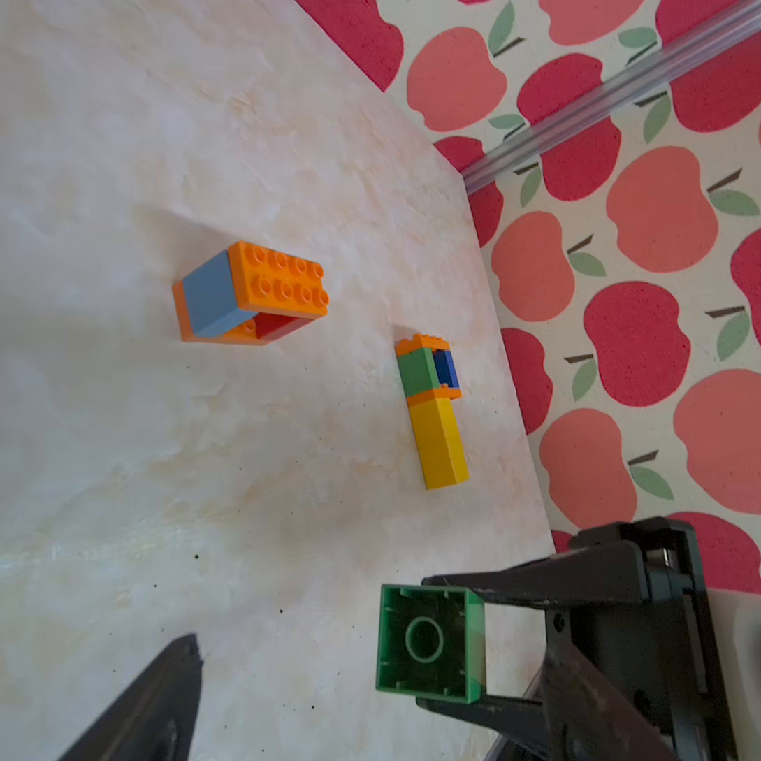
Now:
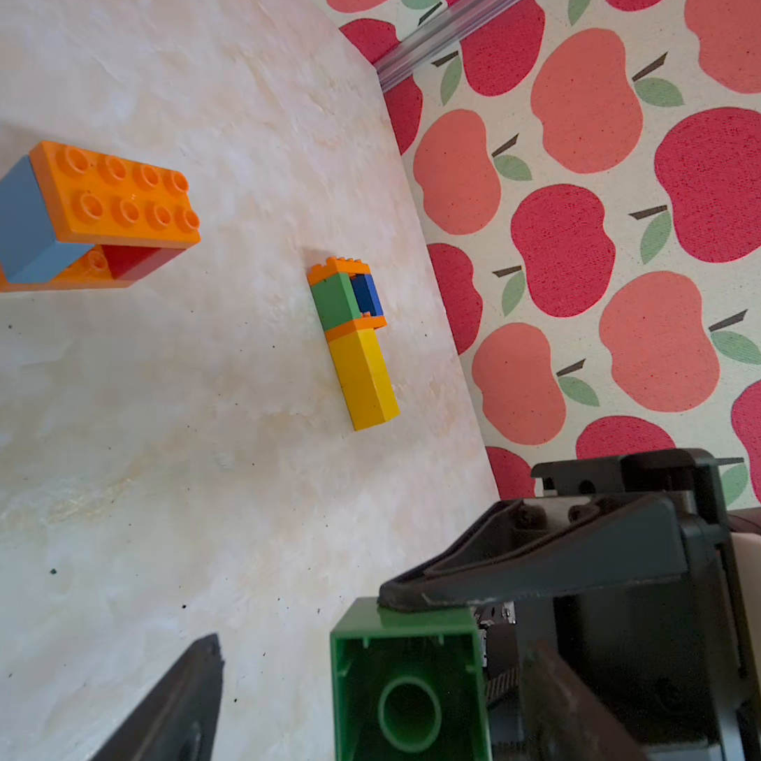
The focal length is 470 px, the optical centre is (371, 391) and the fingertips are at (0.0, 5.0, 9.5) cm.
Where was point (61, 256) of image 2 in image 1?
[235, 319]
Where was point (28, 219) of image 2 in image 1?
[217, 292]
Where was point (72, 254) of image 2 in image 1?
[242, 318]
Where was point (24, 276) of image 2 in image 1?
[205, 331]
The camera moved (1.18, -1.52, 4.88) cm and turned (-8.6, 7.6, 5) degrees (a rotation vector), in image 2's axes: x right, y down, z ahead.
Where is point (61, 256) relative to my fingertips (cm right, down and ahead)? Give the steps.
Same point in image 1: (235, 319)
Lens distortion: small
Corrected for the turn = (235, 319) rotated by (8.6, -7.6, -5) degrees = (149, 255)
Disparity in x = 149 - 61 = 88 px
Pixels from centre = 149 - 371 = -222 px
Depth = (focal length * move right - pixels from centre * move ahead) / disparity = (470 * 1.18 - (-222) * 4.88) / 88 = (554.6 - (-1083.36)) / 88 = 1637.96 / 88 = 18.6 cm
Right of the camera: about -12.3 cm
Down from the camera: about -5.0 cm
Offset = (right, down, depth) - fingertips = (-12.3, -5.0, 18.6) - (0.0, 5.0, 9.5) = (-12.3, -10.0, 9.1) cm
Between the fingers? no
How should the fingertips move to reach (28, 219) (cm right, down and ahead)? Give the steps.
Same point in image 1: (217, 292)
Lens distortion: small
Corrected for the turn = (217, 292) rotated by (8.6, -7.6, -5) degrees = (123, 226)
Disparity in x = 123 - 28 = 95 px
Pixels from centre = 123 - 371 = -248 px
Depth = (focal length * move right - pixels from centre * move ahead) / disparity = (470 * 1.18 - (-248) * 4.88) / 95 = (554.6 - (-1210.24)) / 95 = 1764.84 / 95 = 18.6 cm
Right of the camera: about -13.6 cm
Down from the camera: about -6.3 cm
Offset = (right, down, depth) - fingertips = (-13.6, -6.3, 18.6) - (0.0, 5.0, 9.5) = (-13.6, -11.3, 9.1) cm
Between the fingers? no
